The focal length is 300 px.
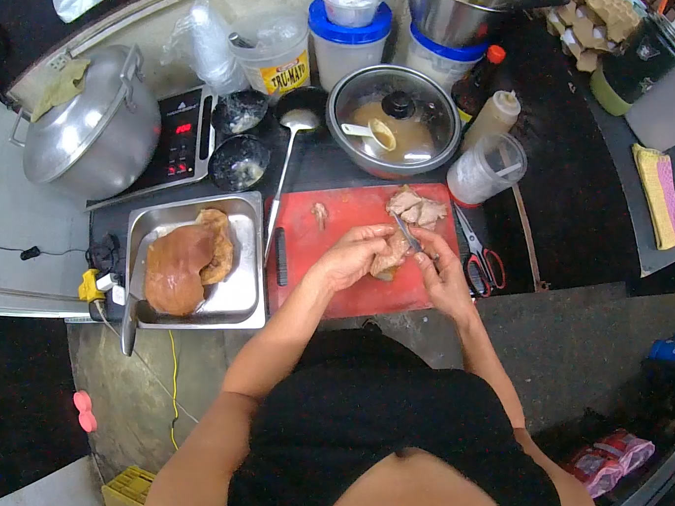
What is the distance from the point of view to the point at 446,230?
0.606m

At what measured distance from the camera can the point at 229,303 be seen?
58.4 cm

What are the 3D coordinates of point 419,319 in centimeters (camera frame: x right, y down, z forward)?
(36.4, 29.5, 128.7)

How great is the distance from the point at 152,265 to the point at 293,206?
0.316m

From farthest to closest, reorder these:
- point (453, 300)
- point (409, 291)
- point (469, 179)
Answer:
point (409, 291), point (469, 179), point (453, 300)

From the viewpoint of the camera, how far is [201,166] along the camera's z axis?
0.597m

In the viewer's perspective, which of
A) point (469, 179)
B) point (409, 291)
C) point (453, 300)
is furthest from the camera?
point (409, 291)

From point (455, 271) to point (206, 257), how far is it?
43.9cm

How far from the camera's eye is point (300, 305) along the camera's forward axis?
1.228 feet

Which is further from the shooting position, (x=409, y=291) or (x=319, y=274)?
(x=409, y=291)

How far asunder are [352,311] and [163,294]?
14.50 inches

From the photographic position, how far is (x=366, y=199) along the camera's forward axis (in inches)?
24.50

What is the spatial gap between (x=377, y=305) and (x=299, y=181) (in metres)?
0.308

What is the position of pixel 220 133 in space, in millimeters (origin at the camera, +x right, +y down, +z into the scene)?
(-275, -283, 637)

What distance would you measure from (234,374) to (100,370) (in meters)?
1.691

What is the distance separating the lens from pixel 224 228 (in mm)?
589

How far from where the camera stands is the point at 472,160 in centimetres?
48.7

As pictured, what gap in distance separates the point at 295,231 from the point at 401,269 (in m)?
0.231

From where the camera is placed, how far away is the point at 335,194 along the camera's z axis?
61.9 centimetres

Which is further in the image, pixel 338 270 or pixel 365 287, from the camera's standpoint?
pixel 365 287

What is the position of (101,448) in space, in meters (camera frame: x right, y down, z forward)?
(-1.523, 1.250, 1.176)

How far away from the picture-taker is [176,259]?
20.36 inches

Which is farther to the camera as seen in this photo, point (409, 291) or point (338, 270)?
point (409, 291)
